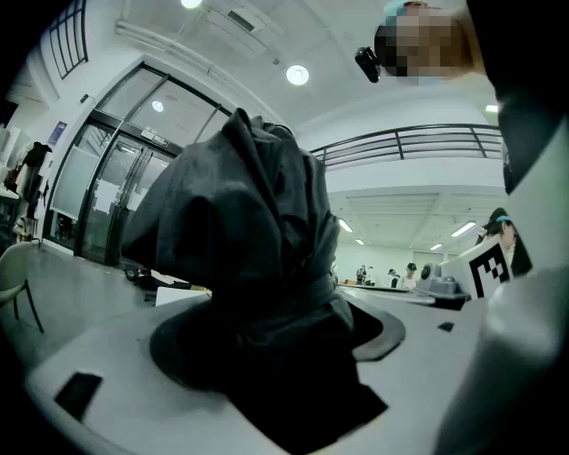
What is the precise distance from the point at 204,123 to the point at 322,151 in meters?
3.00

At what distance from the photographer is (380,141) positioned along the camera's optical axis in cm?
198.4

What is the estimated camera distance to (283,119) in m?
3.41

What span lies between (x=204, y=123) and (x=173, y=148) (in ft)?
3.49

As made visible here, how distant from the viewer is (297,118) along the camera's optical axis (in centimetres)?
329.9

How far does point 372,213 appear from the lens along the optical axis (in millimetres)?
3114

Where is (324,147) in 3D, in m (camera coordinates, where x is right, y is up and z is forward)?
(0.941, 1.850, 2.750)

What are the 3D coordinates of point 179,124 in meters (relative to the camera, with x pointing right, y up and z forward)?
(-2.376, 2.327, 2.122)

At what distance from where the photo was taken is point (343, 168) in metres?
2.37

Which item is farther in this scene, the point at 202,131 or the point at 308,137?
the point at 308,137

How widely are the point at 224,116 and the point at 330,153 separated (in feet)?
9.91

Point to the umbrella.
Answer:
(250, 267)

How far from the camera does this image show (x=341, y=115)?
2756 mm

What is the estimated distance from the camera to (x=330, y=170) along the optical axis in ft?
8.34

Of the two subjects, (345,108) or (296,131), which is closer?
(345,108)

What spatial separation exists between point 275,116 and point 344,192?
301.9cm

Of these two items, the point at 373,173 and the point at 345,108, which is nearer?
the point at 373,173

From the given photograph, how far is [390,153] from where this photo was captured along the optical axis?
1837 millimetres
